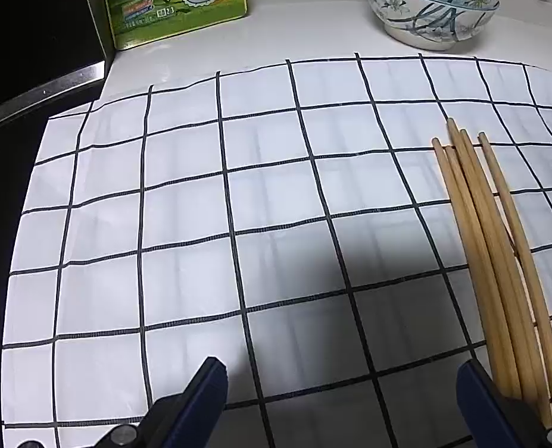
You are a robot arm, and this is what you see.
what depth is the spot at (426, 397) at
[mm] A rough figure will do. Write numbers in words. one hundred twenty-nine millimetres
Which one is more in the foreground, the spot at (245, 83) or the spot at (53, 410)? the spot at (53, 410)
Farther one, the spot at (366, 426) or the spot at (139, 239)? the spot at (139, 239)
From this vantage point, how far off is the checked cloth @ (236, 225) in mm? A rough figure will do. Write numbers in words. one hundred seventy-nine millimetres
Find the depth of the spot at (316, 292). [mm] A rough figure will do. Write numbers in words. one hundred fifty-eight millimetres
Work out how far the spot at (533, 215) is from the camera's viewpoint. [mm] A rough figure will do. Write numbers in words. one hundred seventy-five millimetres
